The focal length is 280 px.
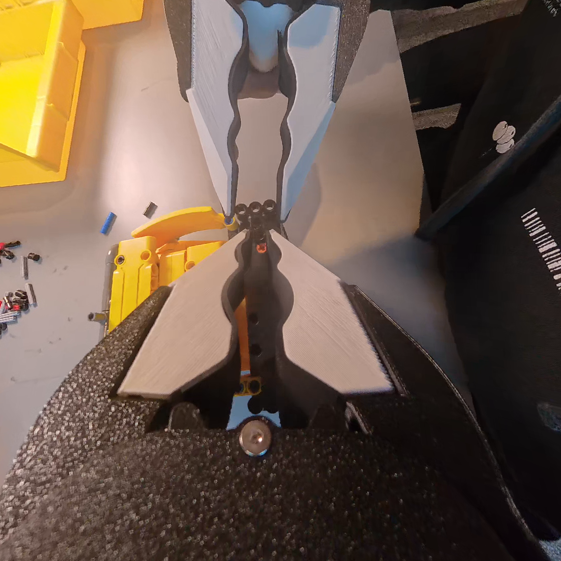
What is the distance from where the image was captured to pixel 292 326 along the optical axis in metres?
0.083

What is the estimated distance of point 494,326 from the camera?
0.187m

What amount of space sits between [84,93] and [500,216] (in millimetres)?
437

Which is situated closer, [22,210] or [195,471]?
[195,471]

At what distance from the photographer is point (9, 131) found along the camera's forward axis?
305 millimetres

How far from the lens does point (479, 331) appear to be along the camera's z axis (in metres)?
0.200

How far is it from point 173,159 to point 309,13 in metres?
0.205

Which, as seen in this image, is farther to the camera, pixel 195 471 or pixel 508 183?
pixel 508 183

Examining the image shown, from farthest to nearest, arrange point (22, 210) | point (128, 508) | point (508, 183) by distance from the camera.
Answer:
point (22, 210), point (508, 183), point (128, 508)

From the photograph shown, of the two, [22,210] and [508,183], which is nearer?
[508,183]

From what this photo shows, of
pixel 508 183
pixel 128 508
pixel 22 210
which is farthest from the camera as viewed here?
pixel 22 210

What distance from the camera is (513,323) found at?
0.567 feet

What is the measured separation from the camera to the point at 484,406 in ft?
0.687

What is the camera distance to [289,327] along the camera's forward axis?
0.269 ft

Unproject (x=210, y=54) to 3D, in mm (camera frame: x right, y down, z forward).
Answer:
(-34, -108, 122)

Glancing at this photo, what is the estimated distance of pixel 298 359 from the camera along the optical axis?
0.073 meters

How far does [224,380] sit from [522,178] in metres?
0.187

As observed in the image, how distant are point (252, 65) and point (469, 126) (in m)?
0.156

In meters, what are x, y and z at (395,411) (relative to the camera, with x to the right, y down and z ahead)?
(0.025, 0.028, 0.064)

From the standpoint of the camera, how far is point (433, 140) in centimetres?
28.9

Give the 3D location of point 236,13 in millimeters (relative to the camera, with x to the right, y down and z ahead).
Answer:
(-21, -125, 119)

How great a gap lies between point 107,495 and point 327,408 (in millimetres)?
43

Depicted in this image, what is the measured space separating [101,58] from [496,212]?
446mm
